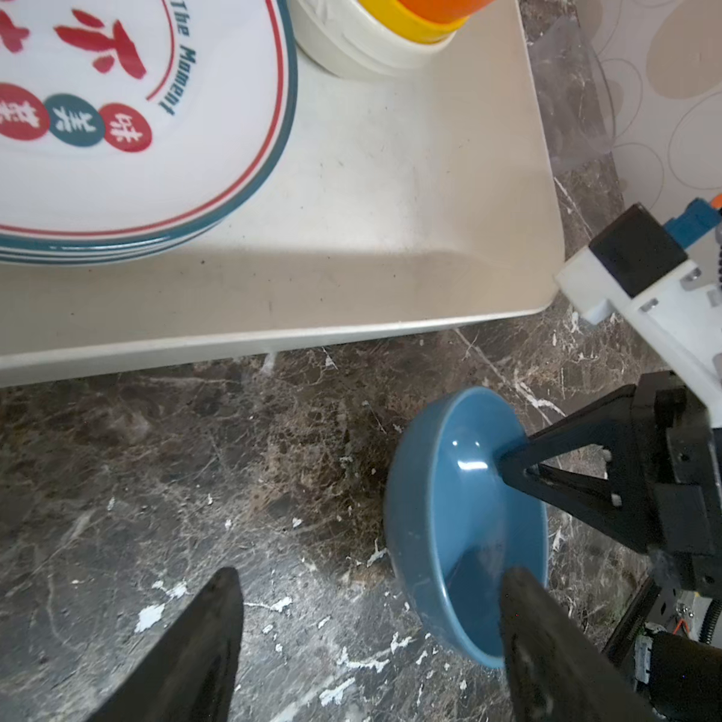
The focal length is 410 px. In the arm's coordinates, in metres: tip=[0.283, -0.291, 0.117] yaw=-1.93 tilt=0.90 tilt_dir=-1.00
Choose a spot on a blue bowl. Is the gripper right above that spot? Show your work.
Blue bowl: pixel (465, 530)
Spot straight below the gripper: (219, 531)
Gap right in the picture ≈ 0.129 m
Gap up in the picture ≈ -0.009 m
Picture right, in the arm's axes = (cos(yaw), sin(yaw)) = (cos(-1.93), sin(-1.93)) = (-0.352, -0.936)
Picture up, in the arm's axes = (-sin(yaw), cos(yaw)) = (0.936, -0.352)
Move = gap right × picture right + gap up × picture up = 0.129 × (-0.352, -0.936) + (-0.009) × (0.936, -0.352) = (-0.054, -0.118) m
New position = tip + move = (0.283, -0.291) + (-0.054, -0.118) = (0.229, -0.409) m
Distance to move = √((-0.054)² + (-0.118)²) = 0.130 m
Lined up (within 0.02 m)? 0.130 ≥ 0.02, so no
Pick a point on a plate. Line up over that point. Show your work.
Plate: pixel (24, 131)
Spot straight below the gripper: (219, 531)
Gap right in the picture ≈ -0.082 m
Gap up in the picture ≈ 0.130 m
Picture right, in the arm's axes = (cos(yaw), sin(yaw)) = (cos(-1.93), sin(-1.93)) = (-0.352, -0.936)
Picture up, in the arm's axes = (-sin(yaw), cos(yaw)) = (0.936, -0.352)
Move = gap right × picture right + gap up × picture up = -0.082 × (-0.352, -0.936) + 0.130 × (0.936, -0.352) = (0.151, 0.031) m
New position = tip + move = (0.283, -0.291) + (0.151, 0.031) = (0.434, -0.260) m
Distance to move = √(0.151² + 0.031²) = 0.154 m
Lined up to begin with (within 0.02 m)? 0.154 ≥ 0.02, so no
